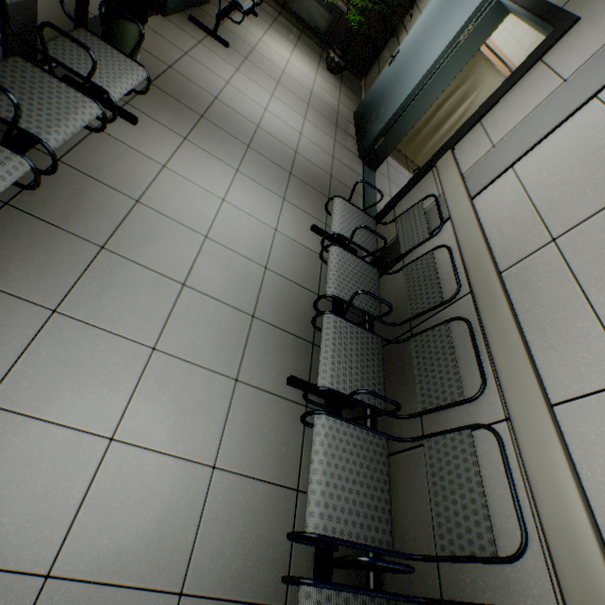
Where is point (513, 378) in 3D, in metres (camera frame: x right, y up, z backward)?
(0.97, -0.35, -1.56)

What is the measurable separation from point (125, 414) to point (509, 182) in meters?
2.62

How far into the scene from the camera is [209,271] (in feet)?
7.73

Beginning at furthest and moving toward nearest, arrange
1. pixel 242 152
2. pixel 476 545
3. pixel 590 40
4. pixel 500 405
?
pixel 242 152 → pixel 590 40 → pixel 500 405 → pixel 476 545

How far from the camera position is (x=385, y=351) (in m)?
2.55

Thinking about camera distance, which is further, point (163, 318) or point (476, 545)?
point (163, 318)

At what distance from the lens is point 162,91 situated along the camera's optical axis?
3.21m

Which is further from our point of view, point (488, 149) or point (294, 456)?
point (488, 149)

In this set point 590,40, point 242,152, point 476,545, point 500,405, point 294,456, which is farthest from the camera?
point 242,152

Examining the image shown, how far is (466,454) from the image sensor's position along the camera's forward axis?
5.05 feet

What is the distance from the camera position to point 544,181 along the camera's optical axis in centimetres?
199

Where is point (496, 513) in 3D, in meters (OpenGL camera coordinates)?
(0.82, -0.89, -1.40)

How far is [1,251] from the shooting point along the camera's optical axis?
5.58 feet

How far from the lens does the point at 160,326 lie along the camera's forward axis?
1938 mm

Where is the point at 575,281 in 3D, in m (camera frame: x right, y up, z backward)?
(1.25, 0.09, -1.57)

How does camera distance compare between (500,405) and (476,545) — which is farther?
(500,405)

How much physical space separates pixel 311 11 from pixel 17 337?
24.9 feet

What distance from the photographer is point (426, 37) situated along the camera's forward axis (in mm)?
4396

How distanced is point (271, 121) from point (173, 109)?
1294mm

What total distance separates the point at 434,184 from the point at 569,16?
4.22 feet

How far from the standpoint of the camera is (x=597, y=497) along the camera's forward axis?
116 centimetres

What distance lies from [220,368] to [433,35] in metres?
4.75

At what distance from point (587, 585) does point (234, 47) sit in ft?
19.4
